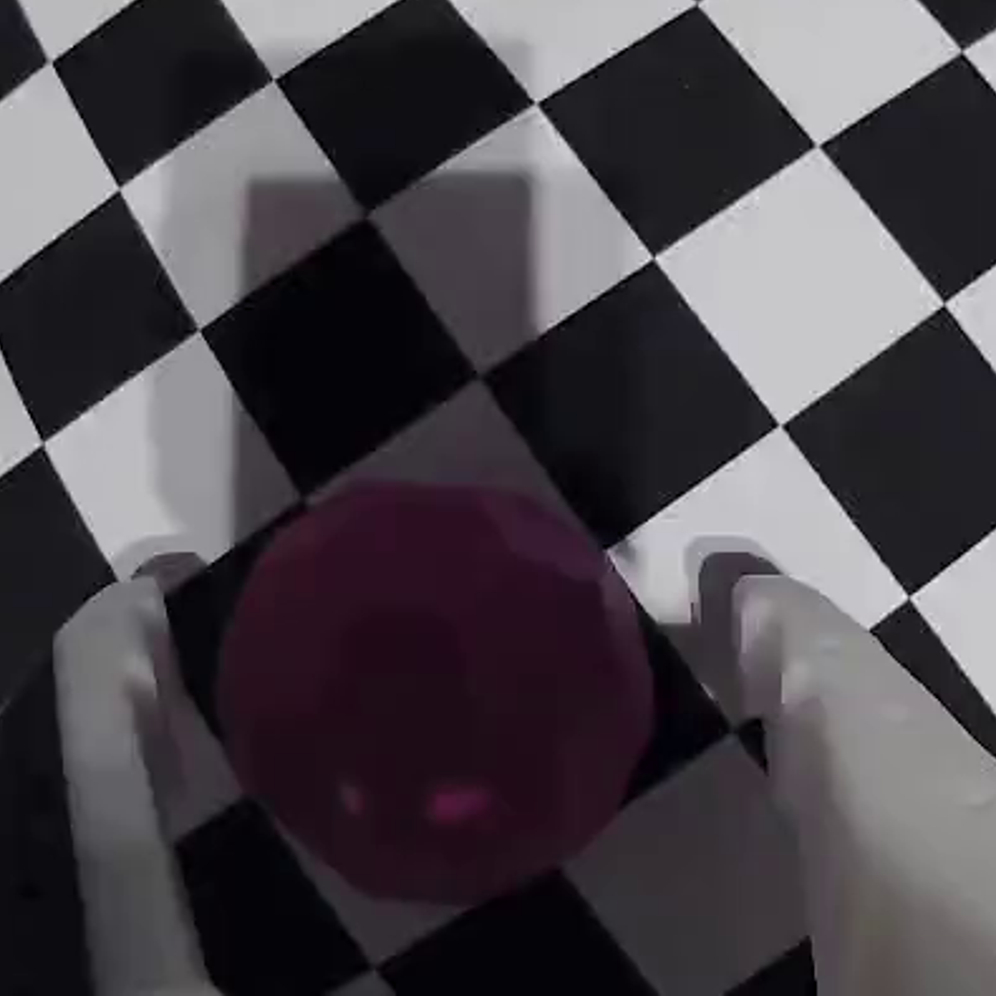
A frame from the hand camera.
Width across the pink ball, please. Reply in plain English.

The true width of the pink ball is 32 mm.

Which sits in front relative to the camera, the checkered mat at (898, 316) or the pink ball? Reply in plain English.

Out of the checkered mat and the pink ball, closest to the camera is the pink ball.

